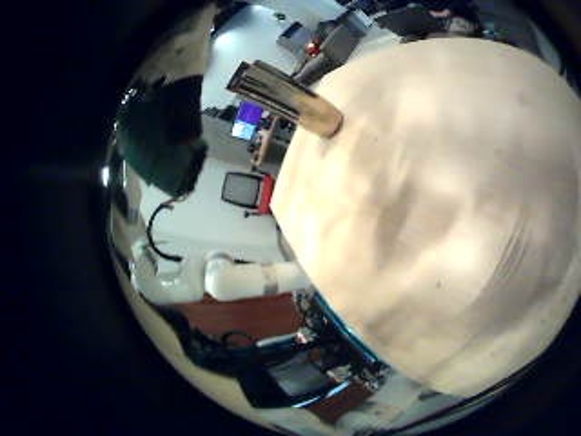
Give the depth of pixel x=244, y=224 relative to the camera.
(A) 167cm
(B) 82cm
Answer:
(A)
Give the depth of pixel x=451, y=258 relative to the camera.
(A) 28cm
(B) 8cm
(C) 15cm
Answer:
(C)
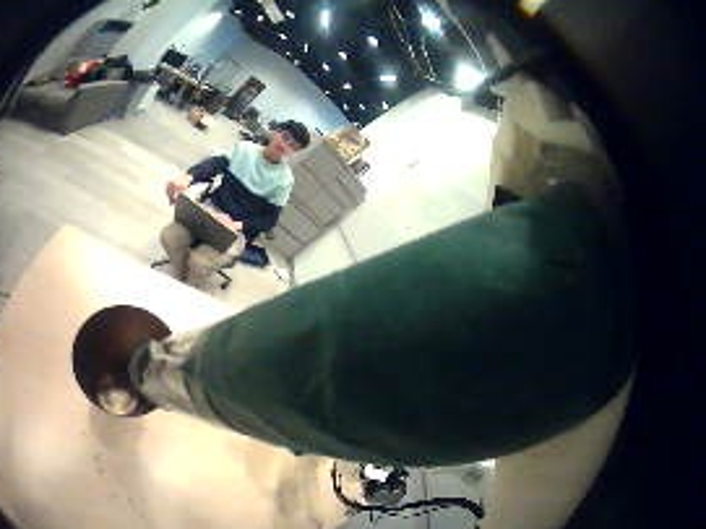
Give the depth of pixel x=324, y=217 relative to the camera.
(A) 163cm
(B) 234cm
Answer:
(B)
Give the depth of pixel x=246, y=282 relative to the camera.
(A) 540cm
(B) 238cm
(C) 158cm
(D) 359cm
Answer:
(C)
